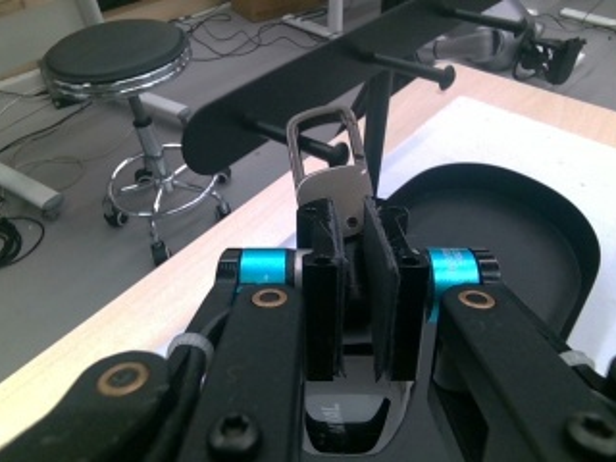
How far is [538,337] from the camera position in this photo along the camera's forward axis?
6.3 cm

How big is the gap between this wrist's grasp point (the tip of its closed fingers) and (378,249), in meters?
0.02

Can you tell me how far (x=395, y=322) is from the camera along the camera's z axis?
0.277 feet

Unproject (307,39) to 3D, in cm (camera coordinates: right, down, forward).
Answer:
(-0.5, -100.6, 219.0)

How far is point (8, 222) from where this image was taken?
1301 mm

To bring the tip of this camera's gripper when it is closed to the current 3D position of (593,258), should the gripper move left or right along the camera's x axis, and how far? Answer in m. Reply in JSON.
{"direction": "right", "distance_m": 0.198}

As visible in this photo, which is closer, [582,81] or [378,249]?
[378,249]

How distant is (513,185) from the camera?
1.173 ft

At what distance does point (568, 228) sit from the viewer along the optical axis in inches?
13.03

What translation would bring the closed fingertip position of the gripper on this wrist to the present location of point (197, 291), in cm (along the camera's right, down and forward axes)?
(-9.8, 4.1, 21.8)

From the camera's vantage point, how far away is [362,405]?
0.10 meters

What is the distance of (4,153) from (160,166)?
77.8 cm

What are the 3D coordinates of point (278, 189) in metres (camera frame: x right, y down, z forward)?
(-0.030, -0.042, 0.422)

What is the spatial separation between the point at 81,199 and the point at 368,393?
148.5cm

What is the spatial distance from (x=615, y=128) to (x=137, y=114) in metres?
0.99

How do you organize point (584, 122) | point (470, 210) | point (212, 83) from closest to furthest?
point (470, 210) → point (584, 122) → point (212, 83)

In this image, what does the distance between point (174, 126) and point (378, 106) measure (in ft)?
5.05

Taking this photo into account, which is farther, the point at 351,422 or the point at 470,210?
the point at 470,210

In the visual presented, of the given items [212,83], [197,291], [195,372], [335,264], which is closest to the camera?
[195,372]

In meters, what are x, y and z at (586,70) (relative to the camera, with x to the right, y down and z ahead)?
(1.259, -0.727, 1.862)

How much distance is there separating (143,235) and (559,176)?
112.6 cm

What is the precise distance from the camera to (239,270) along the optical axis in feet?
0.30

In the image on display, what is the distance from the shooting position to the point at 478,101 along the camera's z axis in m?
0.50

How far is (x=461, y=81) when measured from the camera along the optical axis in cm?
55.3

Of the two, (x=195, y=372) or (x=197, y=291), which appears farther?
(x=197, y=291)

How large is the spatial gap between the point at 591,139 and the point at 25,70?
7.585 feet

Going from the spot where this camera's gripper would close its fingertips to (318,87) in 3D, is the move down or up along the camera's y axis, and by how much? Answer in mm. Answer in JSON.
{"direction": "up", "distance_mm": 61}
